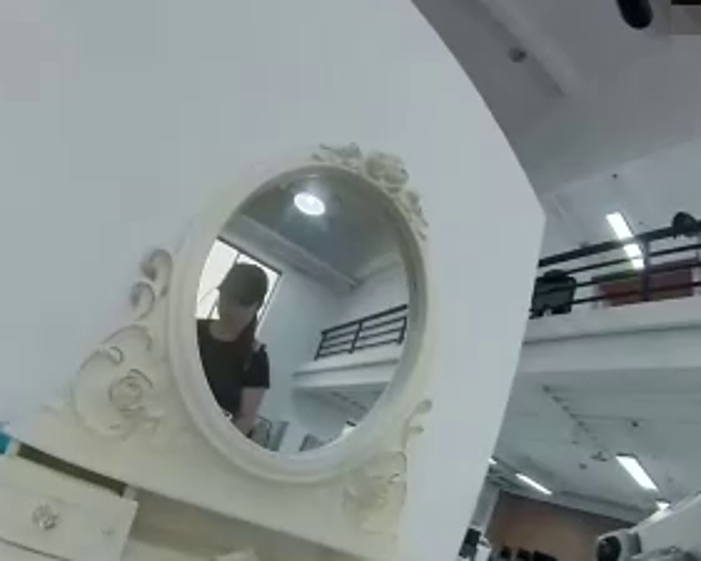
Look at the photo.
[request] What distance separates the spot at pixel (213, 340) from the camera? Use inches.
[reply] 24
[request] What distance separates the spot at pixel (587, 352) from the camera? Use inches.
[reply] 113
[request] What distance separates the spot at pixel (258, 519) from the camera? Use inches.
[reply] 17
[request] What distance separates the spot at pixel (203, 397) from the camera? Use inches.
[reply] 21
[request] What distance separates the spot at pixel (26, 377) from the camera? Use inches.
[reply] 17
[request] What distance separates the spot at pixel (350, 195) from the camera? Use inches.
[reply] 34
